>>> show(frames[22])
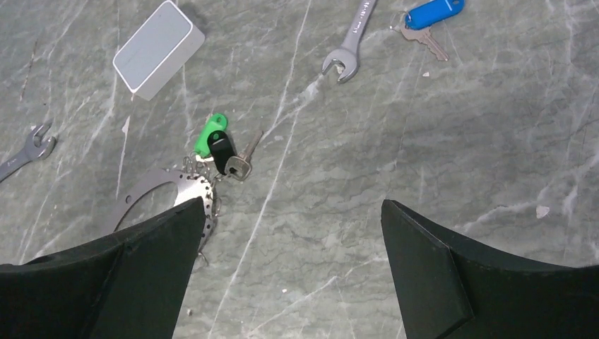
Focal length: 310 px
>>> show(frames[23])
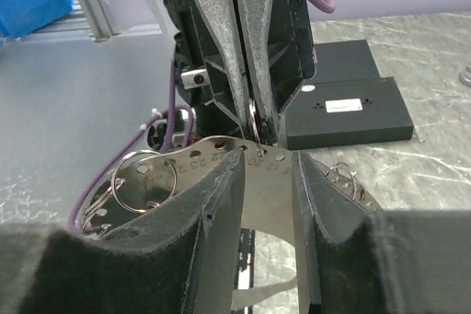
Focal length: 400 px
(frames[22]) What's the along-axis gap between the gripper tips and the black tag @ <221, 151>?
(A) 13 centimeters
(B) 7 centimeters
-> A
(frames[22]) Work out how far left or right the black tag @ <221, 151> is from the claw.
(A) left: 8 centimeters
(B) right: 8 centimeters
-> A
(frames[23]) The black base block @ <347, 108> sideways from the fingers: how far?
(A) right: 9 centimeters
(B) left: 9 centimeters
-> A
